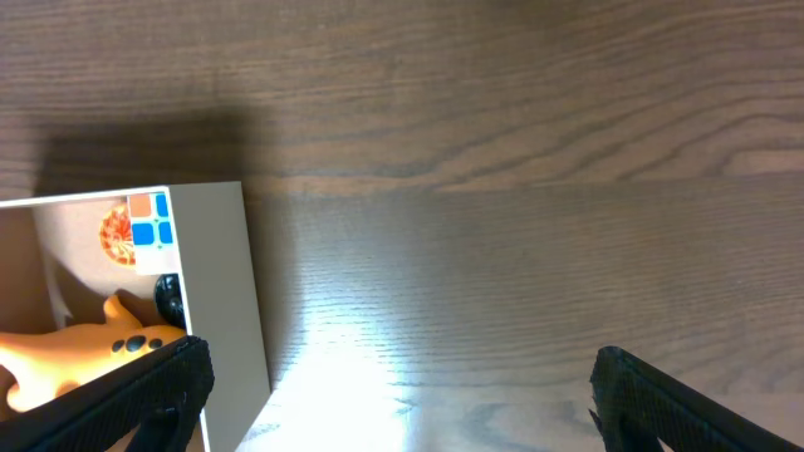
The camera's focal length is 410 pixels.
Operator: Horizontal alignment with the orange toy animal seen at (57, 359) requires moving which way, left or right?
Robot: left
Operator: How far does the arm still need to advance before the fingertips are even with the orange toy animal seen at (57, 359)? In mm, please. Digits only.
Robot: 151
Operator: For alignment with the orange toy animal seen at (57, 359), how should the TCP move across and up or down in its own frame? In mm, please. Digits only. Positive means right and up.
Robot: -247, -139
